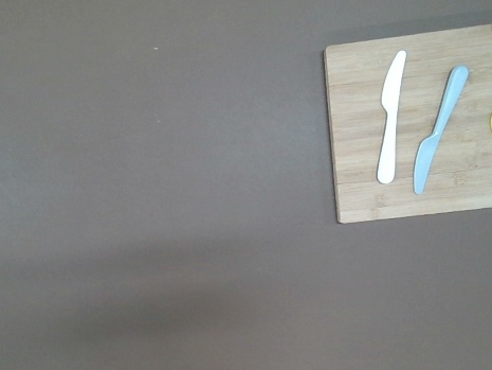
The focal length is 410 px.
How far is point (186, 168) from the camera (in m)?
0.584
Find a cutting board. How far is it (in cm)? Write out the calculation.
Pixel: (477, 171)
Edge pixels: (442, 30), (462, 209)
Span in pixels = √((462 - 442)² + (209 - 30)²) = 180 px
True span ≈ 23.8 cm
Distance from the camera = focal length × true span / span in pixels = 410 × 23.8 / 180 = 54.2 cm
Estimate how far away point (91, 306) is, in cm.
61.9
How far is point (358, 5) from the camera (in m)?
0.543
